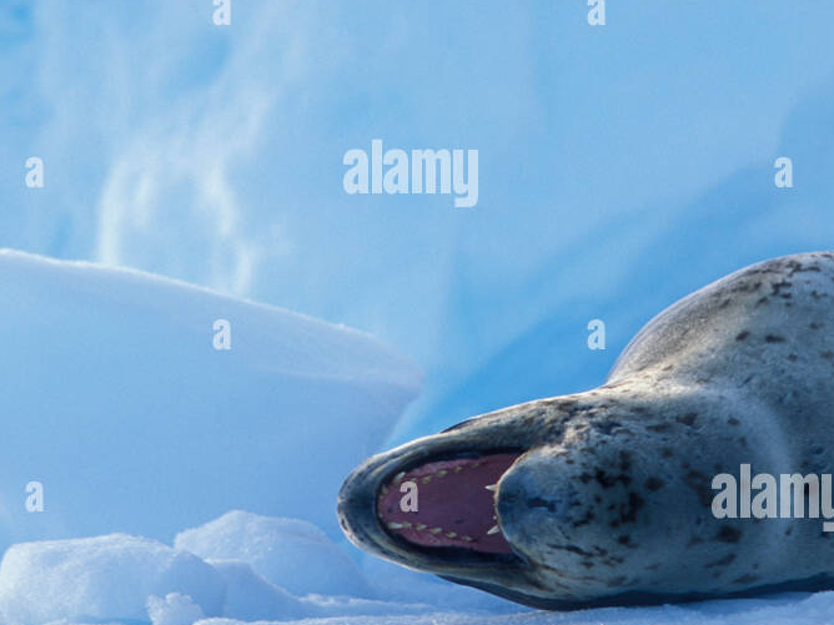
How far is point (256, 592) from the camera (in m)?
3.008
